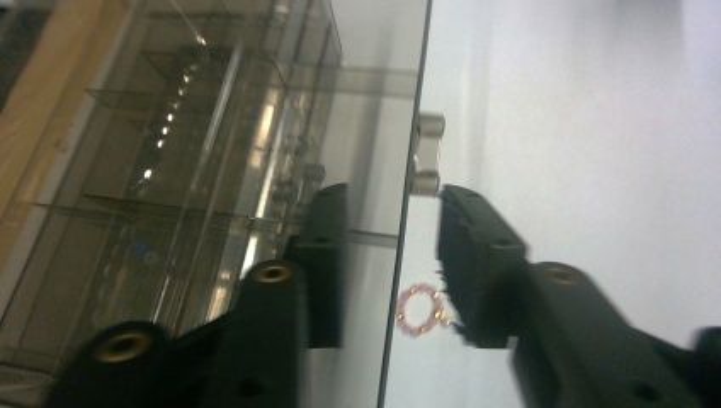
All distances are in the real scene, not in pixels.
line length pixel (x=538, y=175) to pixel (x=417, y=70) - 0.11 m
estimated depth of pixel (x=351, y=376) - 0.20 m
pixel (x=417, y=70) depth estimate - 0.26 m
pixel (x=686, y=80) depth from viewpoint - 0.24 m
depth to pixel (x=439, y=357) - 0.20 m
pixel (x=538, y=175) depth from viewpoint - 0.23 m
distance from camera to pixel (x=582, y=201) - 0.22 m
